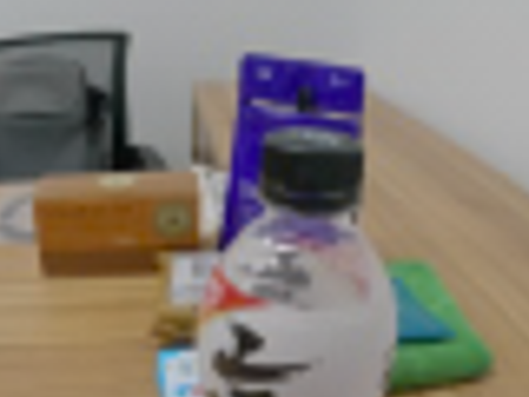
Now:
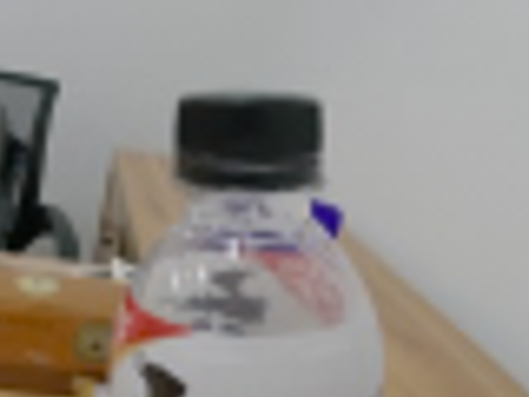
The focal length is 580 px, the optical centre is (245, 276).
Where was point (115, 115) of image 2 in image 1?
[189, 54]
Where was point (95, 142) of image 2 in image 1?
[175, 82]
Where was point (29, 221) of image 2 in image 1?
[122, 162]
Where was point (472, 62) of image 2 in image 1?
out of view
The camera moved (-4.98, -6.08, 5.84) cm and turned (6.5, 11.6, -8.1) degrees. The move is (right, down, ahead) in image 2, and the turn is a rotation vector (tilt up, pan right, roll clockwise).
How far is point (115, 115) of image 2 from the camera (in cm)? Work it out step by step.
Match in image 1: (189, 54)
Lens distortion: too large to triangulate
Depth by eye ≈ 169.1 cm
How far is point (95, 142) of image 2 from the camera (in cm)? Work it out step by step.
Match in image 1: (175, 82)
Lens distortion: too large to triangulate
Depth by eye ≈ 170.5 cm
